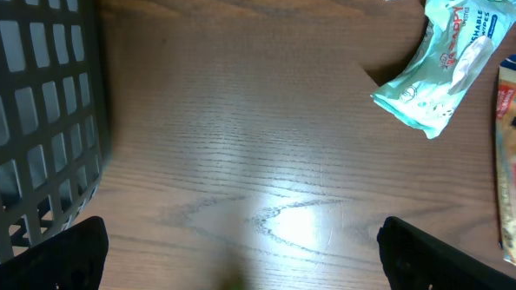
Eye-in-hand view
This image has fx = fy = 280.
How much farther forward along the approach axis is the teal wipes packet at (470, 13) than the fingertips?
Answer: Roughly 14.4 centimeters.
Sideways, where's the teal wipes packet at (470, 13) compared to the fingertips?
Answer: 16.3 centimeters right to line up with the teal wipes packet at (470, 13).
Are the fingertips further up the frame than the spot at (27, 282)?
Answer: Yes.
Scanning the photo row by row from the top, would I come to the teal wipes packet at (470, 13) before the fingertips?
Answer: Yes.
